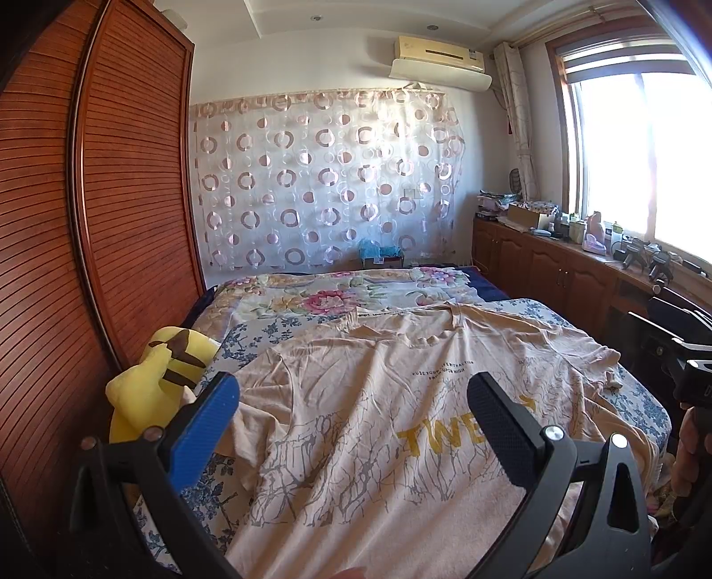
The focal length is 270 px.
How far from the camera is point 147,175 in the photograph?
2.373 ft

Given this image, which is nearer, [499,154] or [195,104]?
[195,104]

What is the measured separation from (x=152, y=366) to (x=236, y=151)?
1.92m

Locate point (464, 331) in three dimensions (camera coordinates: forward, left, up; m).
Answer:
(0.436, -0.187, -0.059)

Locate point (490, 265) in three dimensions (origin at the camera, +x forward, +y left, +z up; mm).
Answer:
(2065, -1133, 252)

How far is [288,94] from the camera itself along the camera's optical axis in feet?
5.43

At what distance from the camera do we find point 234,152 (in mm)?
1775

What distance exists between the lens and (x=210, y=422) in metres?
0.08

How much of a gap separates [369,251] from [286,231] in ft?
2.21

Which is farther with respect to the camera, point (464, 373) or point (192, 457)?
point (464, 373)

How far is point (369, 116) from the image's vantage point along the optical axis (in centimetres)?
180.2

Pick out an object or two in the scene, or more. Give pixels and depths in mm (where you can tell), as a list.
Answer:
- wooden slatted wardrobe [89, 222]
- bed [338, 298]: 1278 mm
- beige T-shirt [378, 428]: 274 mm
- yellow plush toy [151, 378]: 401 mm

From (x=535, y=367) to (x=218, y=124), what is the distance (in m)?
2.38

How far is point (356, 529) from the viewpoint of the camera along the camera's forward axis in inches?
6.39

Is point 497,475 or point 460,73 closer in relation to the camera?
point 497,475

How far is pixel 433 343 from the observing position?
41.9 cm

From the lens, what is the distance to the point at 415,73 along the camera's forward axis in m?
1.58

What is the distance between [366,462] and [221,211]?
218.1 cm
